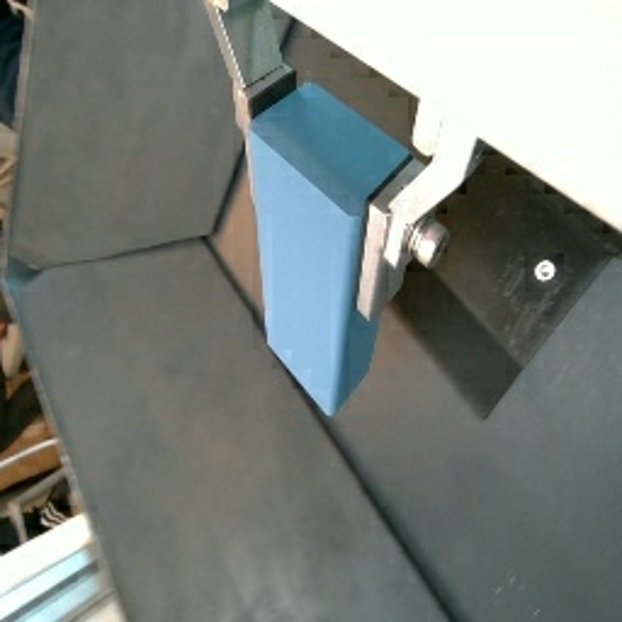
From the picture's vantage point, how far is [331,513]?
32.6 centimetres

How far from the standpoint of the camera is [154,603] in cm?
31.3

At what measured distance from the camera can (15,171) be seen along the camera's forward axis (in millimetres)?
404

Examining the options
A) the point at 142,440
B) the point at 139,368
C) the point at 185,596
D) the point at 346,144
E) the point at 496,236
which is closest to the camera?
the point at 346,144

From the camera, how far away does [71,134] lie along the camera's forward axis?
15.28 inches

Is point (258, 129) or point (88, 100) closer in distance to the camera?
point (258, 129)

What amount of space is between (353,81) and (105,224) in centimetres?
29.9

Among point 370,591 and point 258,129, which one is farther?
point 370,591

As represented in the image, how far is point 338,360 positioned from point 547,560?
213 millimetres

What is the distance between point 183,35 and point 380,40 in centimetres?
33.2

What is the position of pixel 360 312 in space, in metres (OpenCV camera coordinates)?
(0.021, 0.000, 0.143)

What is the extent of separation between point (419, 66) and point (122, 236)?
429 mm

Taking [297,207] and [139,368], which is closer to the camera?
[297,207]

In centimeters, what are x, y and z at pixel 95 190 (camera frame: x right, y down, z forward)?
(-22.8, -9.9, 41.2)

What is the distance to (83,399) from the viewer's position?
383mm

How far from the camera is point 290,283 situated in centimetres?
15.8

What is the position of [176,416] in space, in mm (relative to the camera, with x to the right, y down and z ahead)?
(-124, 77, 368)

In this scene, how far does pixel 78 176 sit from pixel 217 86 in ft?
0.567

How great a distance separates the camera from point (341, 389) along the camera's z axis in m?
0.176

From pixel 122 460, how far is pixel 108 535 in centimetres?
4.9

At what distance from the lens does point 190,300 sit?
16.31 inches

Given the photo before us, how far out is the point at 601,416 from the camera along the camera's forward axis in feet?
0.769

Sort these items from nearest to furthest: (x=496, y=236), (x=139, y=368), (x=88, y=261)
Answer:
(x=496, y=236) < (x=139, y=368) < (x=88, y=261)
